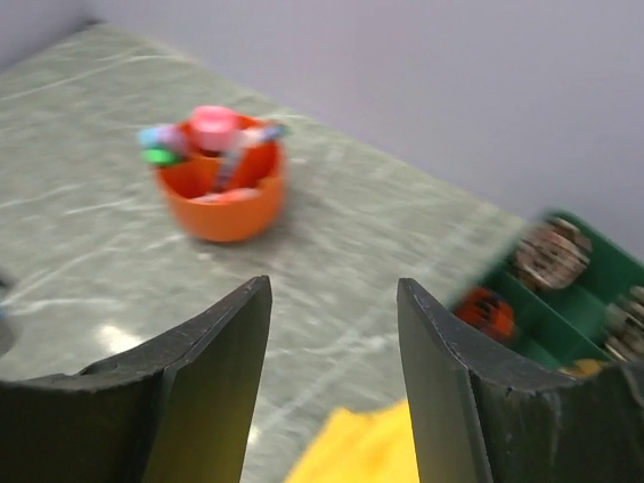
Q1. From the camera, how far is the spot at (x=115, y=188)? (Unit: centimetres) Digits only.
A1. 61.9

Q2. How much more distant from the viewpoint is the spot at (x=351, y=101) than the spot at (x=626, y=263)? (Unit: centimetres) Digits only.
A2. 16.7

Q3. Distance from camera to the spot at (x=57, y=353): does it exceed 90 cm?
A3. no

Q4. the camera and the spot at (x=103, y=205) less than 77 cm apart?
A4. yes

